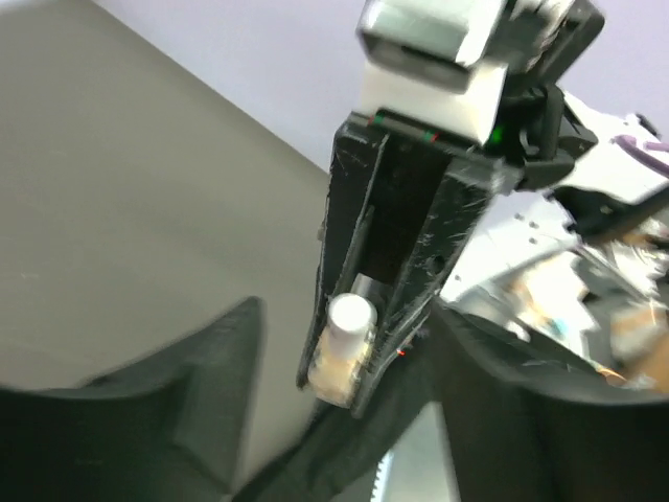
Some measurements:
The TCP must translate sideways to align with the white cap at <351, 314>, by 3 millimetres to the right.
